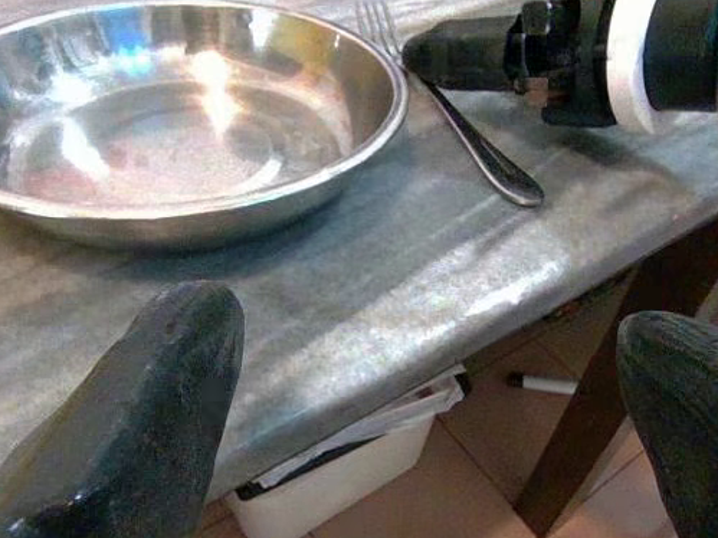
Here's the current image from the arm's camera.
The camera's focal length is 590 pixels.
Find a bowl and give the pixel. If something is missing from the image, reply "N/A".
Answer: (156, 112)
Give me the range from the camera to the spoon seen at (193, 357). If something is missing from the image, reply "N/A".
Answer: N/A
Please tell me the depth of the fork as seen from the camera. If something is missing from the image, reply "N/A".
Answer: Roughly 24.6 centimetres from the viewpoint.
